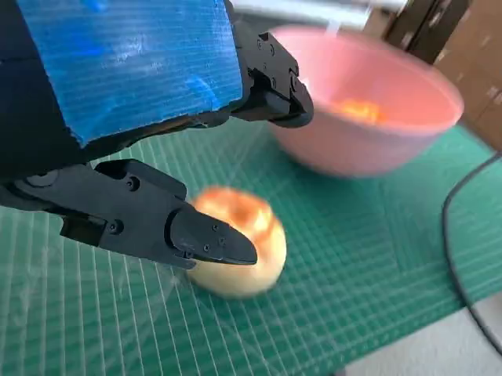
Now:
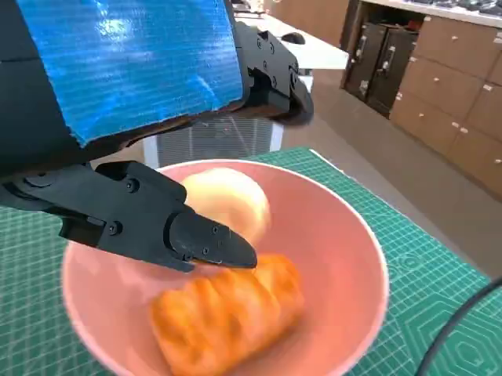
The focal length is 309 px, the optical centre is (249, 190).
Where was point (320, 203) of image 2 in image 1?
[407, 77]
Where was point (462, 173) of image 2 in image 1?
[486, 141]
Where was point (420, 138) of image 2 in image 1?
hidden
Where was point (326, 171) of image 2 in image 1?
hidden
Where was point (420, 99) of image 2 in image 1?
[464, 60]
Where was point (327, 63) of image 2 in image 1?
out of view
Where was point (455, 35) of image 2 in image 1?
out of view
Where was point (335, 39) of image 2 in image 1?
out of view
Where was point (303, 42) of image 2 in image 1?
out of view
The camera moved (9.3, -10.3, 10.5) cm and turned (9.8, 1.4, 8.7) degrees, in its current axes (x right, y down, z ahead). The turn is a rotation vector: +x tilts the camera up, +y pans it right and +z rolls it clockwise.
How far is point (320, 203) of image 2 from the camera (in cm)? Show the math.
Same point in image 1: (407, 77)
Lens distortion: small
Corrected for the turn = (407, 77) rotated by (-9.8, -1.4, -8.7) degrees = (376, 114)
Disparity in y = 114 - 203 = -89 px
Pixels from centre = 114 - 190 = -76 px
Depth = (focal length · move down - pixels from centre · move ahead) / disparity = (309 · (-10.3) - (-76) · 10.5) / (-89) = (-3182.7 - (-798)) / (-89) = -2384.7 / (-89) = 26.8 cm
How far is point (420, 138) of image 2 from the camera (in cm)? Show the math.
Same point in image 1: hidden, so can't triangulate
Depth ≈ 261.9 cm
